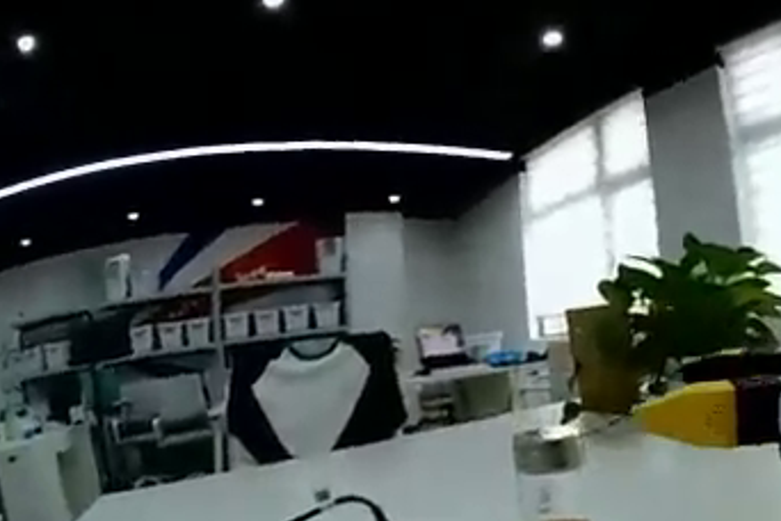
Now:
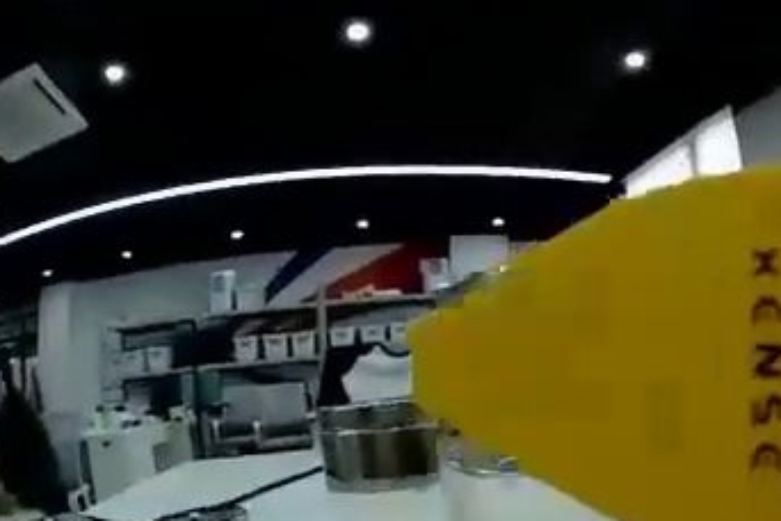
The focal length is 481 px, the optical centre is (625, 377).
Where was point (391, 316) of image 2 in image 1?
[284, 299]
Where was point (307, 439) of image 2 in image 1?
[207, 436]
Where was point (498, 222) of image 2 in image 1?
[395, 199]
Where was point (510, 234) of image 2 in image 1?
[405, 211]
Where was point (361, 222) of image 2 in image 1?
[257, 200]
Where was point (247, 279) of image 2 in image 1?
[142, 264]
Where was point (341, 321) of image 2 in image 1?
[235, 305]
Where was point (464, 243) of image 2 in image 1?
[359, 221]
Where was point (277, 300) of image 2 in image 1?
[171, 285]
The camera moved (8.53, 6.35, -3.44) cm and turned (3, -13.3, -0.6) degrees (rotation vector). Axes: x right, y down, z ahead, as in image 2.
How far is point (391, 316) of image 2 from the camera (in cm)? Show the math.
Same point in image 1: (284, 299)
Lens distortion: too large to triangulate
Estimated depth ≈ 465.7 cm
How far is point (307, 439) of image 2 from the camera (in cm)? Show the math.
Same point in image 1: (207, 436)
Lens distortion: too large to triangulate
Estimated depth ≈ 358.8 cm
